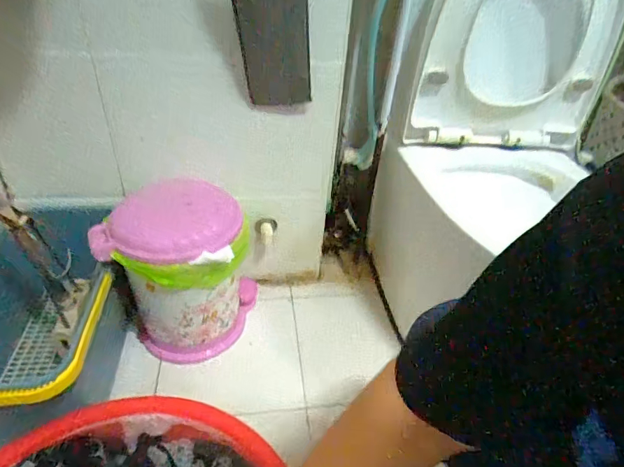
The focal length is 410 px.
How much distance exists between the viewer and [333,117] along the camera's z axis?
2.902 feet

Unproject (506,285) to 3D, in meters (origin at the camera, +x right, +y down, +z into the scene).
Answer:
(0.145, 0.039, 0.304)

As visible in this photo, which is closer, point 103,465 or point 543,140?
point 103,465

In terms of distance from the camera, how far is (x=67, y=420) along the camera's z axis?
24.25 inches

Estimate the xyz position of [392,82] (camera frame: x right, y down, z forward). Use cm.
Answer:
(14.7, -27.7, 74.9)

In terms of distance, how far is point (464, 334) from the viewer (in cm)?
32.4

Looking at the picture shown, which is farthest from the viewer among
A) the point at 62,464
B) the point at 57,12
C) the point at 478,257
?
the point at 478,257

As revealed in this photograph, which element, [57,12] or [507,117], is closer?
[57,12]

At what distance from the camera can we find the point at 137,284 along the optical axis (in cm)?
76.1

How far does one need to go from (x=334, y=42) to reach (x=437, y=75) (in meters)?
0.264

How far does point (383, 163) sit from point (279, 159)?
0.783 ft

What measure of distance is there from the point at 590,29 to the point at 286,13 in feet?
1.890

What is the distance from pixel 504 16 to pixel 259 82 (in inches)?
18.89

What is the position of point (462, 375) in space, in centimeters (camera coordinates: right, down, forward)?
(11.9, 11.2, 32.3)

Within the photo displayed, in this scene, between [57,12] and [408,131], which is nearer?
[57,12]

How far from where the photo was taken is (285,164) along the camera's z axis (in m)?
0.956

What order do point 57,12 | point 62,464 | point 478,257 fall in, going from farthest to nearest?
point 478,257 > point 57,12 > point 62,464

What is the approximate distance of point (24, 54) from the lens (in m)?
0.715

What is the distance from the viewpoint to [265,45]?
24.91 inches

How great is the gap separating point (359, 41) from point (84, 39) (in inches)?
18.73

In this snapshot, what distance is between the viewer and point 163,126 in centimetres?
83.4

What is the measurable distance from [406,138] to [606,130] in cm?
61.6

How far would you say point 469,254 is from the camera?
0.984m
